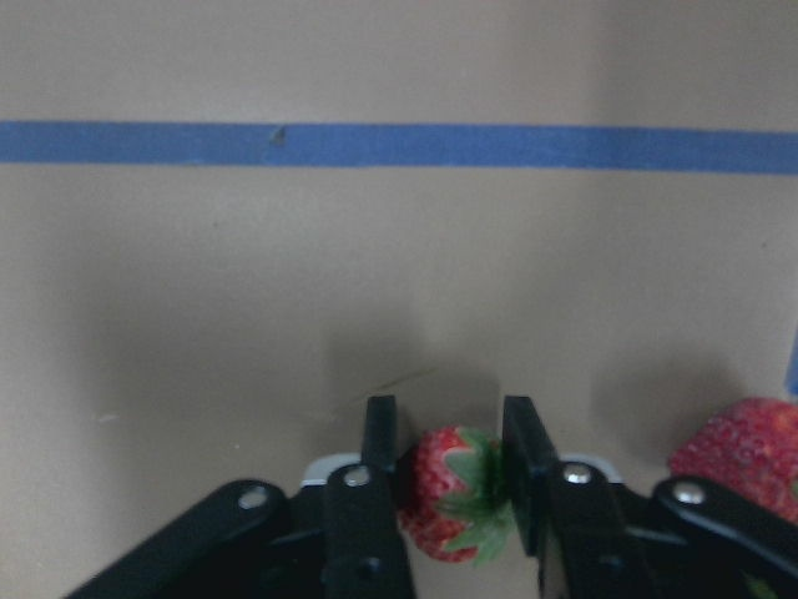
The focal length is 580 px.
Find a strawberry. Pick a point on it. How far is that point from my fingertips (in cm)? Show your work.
Where the fingertips would meet: at (450, 439), depth ≈ 15.9 cm
Strawberry: at (455, 514), depth ≈ 13.6 cm
Ahead = object depth - fingertip depth = 13.6 - 15.9 = -2.3 cm
Right of the fingertips ≈ -0.1 cm
Down from the fingertips ≈ 1.2 cm
Total distance = √(ahead² + right² + down²) = √((-2.3)² + (-0.1)² + 1.2²) = 2.6 cm
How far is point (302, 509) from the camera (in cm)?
10.5
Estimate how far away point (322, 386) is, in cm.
15.4
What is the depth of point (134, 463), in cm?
16.2
